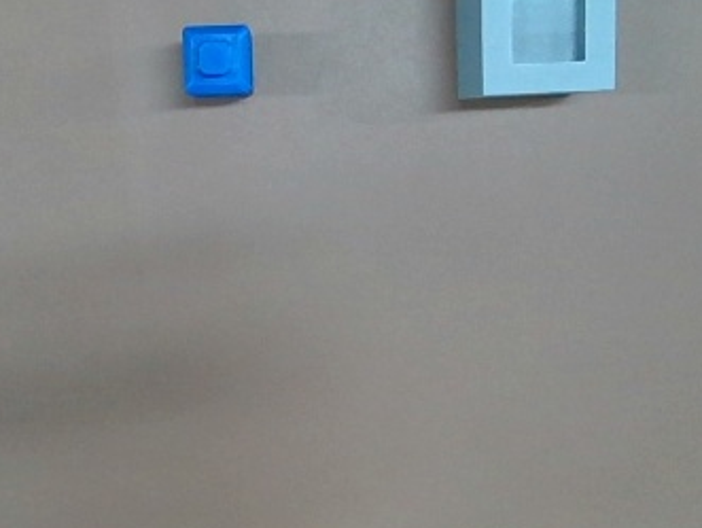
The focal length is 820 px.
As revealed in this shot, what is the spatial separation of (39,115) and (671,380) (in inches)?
21.60

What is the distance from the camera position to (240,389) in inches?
25.97

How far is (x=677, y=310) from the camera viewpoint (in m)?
0.68

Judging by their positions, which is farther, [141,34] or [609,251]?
[609,251]

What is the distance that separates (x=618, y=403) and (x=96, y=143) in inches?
18.48

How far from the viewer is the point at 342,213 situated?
64.4cm

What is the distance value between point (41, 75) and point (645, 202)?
1.580 ft

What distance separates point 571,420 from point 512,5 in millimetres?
339

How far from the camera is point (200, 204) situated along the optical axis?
0.63m

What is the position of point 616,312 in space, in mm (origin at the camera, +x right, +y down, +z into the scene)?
(212, 39, 677)

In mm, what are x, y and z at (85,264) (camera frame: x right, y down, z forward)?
(-210, 0, 632)

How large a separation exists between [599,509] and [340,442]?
226mm

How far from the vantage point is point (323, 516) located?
0.68m

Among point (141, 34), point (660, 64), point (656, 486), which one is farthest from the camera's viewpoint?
point (656, 486)

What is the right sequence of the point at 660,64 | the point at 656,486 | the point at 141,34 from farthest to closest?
1. the point at 656,486
2. the point at 660,64
3. the point at 141,34

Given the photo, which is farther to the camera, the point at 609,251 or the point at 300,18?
the point at 609,251

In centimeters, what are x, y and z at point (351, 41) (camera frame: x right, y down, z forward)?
(-0.1, -17.0, 62.3)

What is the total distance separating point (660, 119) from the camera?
654 mm

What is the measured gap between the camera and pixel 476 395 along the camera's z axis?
678 mm

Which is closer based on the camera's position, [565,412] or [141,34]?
[141,34]

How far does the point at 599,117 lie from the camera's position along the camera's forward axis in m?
0.65

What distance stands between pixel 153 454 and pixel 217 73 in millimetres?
317

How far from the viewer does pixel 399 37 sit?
2.054 ft
